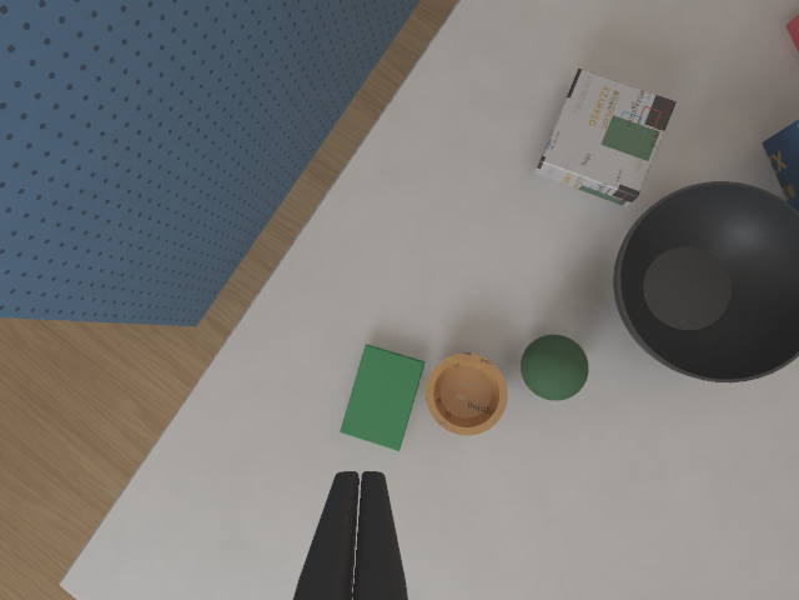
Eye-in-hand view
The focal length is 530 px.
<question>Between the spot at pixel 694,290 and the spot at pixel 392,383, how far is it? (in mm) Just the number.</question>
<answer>198</answer>
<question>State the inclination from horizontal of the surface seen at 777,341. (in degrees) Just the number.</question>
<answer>67</answer>
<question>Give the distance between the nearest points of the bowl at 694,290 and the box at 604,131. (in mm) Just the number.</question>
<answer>13</answer>
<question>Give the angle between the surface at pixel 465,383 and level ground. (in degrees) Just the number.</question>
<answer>0</answer>
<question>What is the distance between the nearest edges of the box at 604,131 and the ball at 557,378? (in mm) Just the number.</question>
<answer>94</answer>
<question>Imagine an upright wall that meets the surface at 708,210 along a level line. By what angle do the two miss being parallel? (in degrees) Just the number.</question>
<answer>35</answer>
